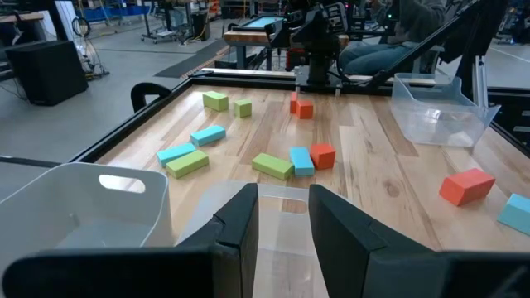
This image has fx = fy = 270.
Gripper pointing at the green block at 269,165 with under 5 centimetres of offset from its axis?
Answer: no
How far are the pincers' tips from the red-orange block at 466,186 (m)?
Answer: around 0.348 metres
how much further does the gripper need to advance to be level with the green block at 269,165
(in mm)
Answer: around 287 millimetres
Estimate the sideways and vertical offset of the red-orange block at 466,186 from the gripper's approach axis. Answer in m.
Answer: 0.251 metres to the right and 0.107 metres down
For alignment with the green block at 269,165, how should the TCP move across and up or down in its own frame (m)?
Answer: 0.007 metres to the left and 0.106 metres down
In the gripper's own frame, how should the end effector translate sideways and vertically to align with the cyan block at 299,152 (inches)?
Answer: 1.7 inches to the right and 3.9 inches down
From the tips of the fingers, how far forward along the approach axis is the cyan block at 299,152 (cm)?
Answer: around 32.2 centimetres
